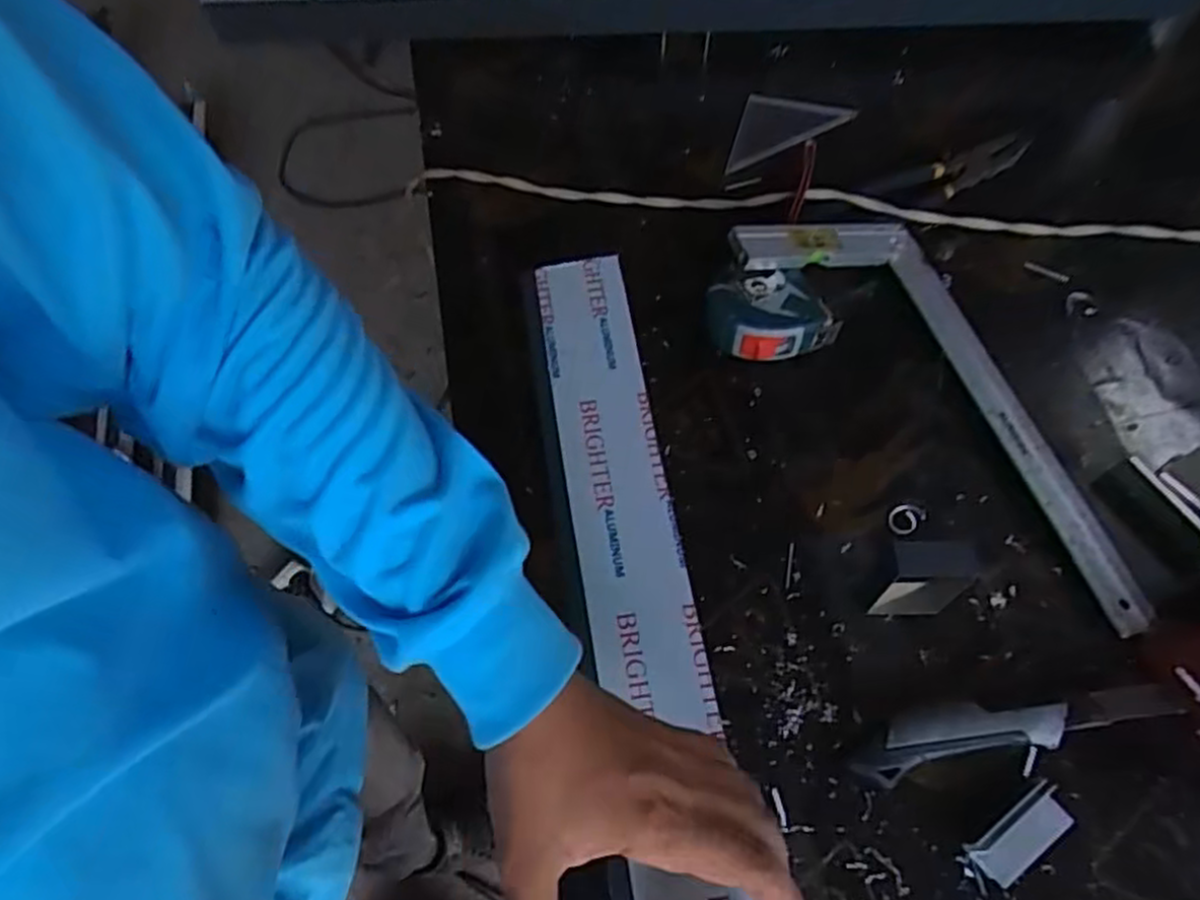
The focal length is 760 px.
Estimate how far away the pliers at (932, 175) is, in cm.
62.8
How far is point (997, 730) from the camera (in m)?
0.451
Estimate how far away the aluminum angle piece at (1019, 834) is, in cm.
43.8
